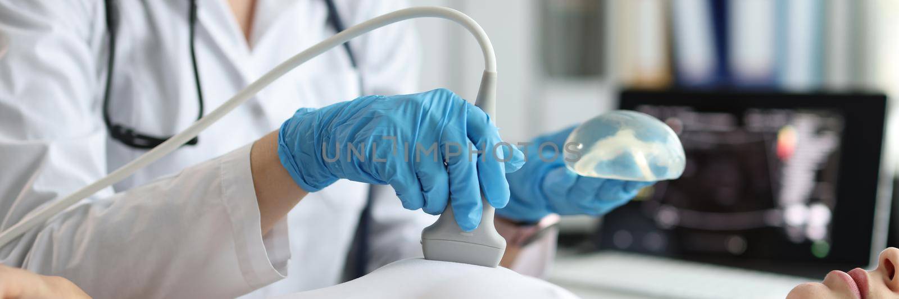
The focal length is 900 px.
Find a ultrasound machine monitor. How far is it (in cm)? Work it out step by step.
Pixel: (762, 182)
Edges: (603, 217), (879, 171)
Span in pixels = sqrt((879 - 603)**2 + (217 - 171)**2) = 280 px
Actual span ~ 45.2 cm
Distance from the camera = focal length * actual span / span in pixels = 900 * 45.2 / 280 = 145.3 cm
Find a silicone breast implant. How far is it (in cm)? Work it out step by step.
Pixel: (625, 148)
Edges: (566, 143), (682, 152)
Span in pixels = sqrt((682 - 566)**2 + (152 - 143)**2) = 116 px
Actual span ~ 10.2 cm
Distance from the camera = focal length * actual span / span in pixels = 900 * 10.2 / 116 = 79.1 cm
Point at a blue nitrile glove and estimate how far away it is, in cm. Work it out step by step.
Pixel: (404, 150)
Edges: (278, 134), (521, 166)
Span in pixels = sqrt((521 - 278)**2 + (166 - 134)**2) = 245 px
Actual span ~ 20.1 cm
Distance from the camera = focal length * actual span / span in pixels = 900 * 20.1 / 245 = 73.8 cm
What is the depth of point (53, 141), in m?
0.829
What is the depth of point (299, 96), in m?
1.052
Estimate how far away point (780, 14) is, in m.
1.737
